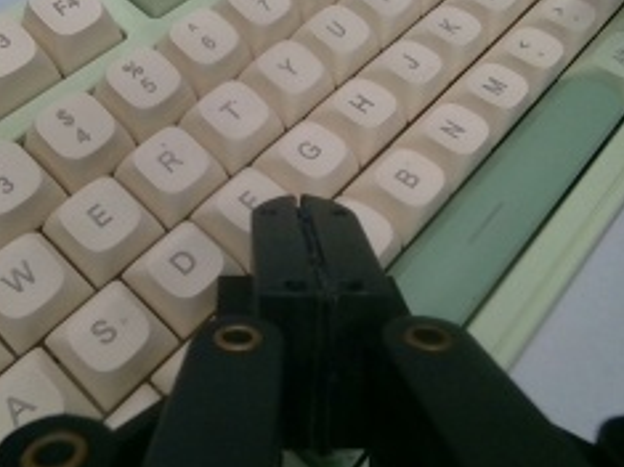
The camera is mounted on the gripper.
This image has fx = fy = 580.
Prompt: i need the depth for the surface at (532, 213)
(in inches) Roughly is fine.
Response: 5 inches.

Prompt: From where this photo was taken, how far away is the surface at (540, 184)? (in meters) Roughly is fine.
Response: 0.13 meters.

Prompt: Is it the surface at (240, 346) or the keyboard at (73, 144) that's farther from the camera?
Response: The keyboard at (73, 144).

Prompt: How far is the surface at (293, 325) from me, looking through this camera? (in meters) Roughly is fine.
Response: 0.07 meters.

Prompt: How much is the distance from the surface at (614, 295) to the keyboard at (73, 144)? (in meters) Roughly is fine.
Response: 0.14 meters.

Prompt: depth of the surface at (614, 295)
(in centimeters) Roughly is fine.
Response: 16 centimeters.

